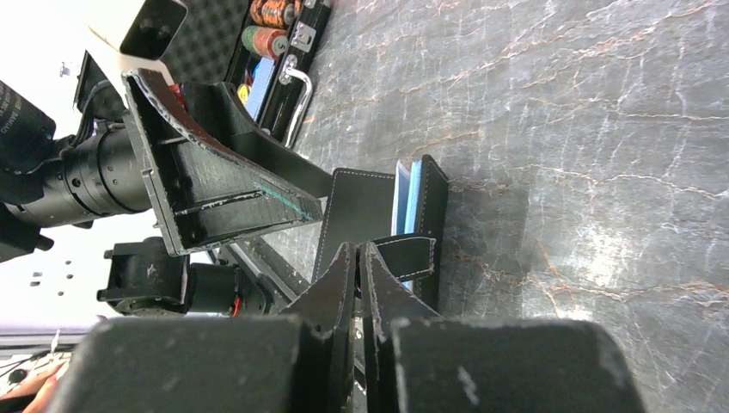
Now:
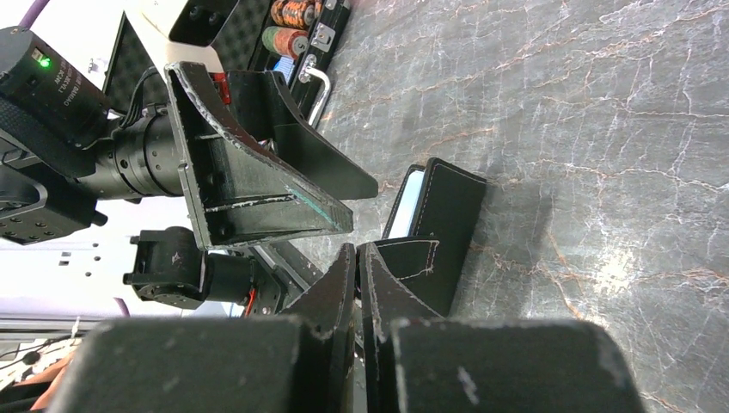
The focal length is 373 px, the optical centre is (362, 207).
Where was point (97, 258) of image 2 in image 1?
[70, 276]
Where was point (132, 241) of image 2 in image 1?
[106, 255]
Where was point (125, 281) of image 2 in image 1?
[99, 298]
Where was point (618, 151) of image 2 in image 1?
[609, 156]
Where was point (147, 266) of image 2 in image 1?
[123, 280]
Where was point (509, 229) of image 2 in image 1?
[498, 238]
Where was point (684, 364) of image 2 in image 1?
[685, 384]
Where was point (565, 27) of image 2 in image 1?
[551, 24]
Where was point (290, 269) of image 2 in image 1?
[275, 278]
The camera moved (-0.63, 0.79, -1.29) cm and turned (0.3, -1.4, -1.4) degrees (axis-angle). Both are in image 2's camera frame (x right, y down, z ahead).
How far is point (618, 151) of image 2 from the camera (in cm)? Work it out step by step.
Same point in image 1: (609, 156)
Lens distortion: small
With the camera's turn undone = (609, 156) rotated by (-0.3, 1.4, 1.4) degrees = (623, 163)
Parallax in y = 163 - 151 = 12 px
Pixels from centre = 163 - 207 = -44 px
Depth = (focal length * move down - pixels from centre * move ahead) / parallax = (373 * 0.79 - (-44) * (-1.29)) / 12 = (294.67 - 56.76) / 12 = 237.91 / 12 = 19.8 cm
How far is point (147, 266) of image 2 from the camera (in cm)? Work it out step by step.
Same point in image 1: (123, 280)
Lens distortion: small
With the camera's turn undone = (123, 280) rotated by (-0.3, 1.4, 1.4) degrees = (134, 275)
Parallax in x = 134 - 147 = -13 px
Pixels from centre = 134 - 362 = -228 px
Depth = (focal length * move right - pixels from centre * move ahead) / parallax = (373 * (-0.63) - (-228) * (-1.29)) / (-13) = (-234.99 - 294.12) / (-13) = -529.11 / (-13) = 40.7 cm
